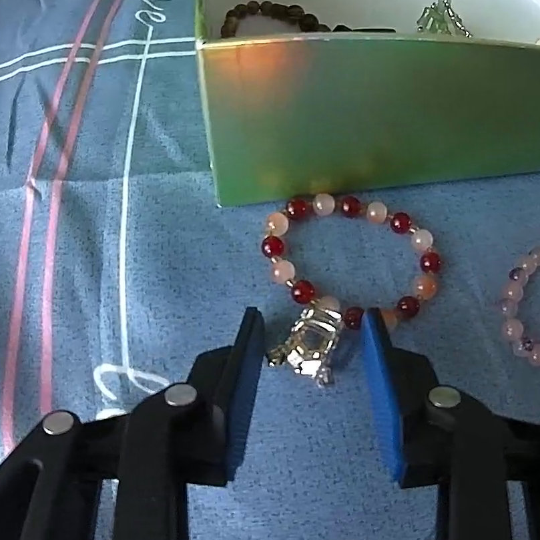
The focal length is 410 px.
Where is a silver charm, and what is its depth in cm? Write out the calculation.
Pixel: (312, 340)
Edges: (297, 373), (325, 307)
Apparent size = sqrt((325 - 297)**2 + (373 - 307)**2) = 72 px
Actual size ~ 2.2 cm
Distance from the camera = focal length * actual size / apparent size = 410 * 2.2 / 72 = 12.5 cm
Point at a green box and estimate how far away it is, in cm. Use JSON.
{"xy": [308, 111], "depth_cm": 11.4}
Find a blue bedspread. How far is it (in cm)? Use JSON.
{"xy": [4, 238], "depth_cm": 13.4}
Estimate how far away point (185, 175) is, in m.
0.157
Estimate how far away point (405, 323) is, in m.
0.134
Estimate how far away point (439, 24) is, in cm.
21.2
